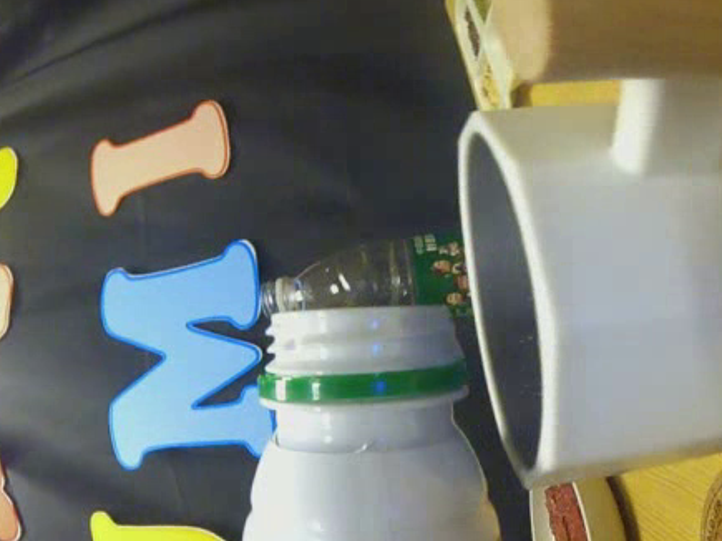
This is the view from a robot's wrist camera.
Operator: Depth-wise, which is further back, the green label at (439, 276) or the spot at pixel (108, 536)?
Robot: The spot at pixel (108, 536)
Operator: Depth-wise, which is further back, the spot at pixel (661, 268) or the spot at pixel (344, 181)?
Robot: The spot at pixel (344, 181)
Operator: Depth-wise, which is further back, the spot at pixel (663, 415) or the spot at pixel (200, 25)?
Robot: The spot at pixel (200, 25)
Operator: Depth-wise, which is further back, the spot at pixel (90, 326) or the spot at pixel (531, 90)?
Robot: The spot at pixel (90, 326)
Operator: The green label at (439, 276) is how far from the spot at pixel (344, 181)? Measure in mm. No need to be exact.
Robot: 531 millimeters
